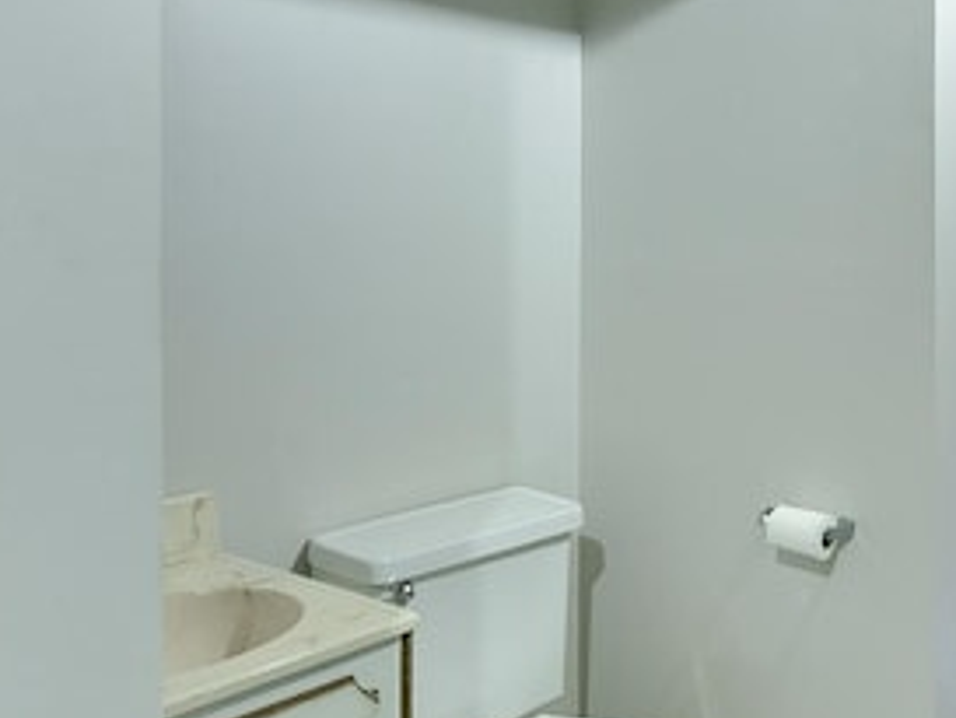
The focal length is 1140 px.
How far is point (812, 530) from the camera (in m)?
2.158
